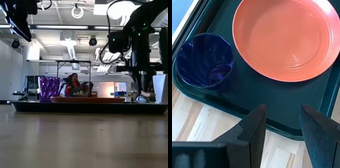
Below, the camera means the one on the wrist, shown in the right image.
hmm, the purple cup at x=205, y=60... left of my hand or right? Tell me briefly.
Looks like left.

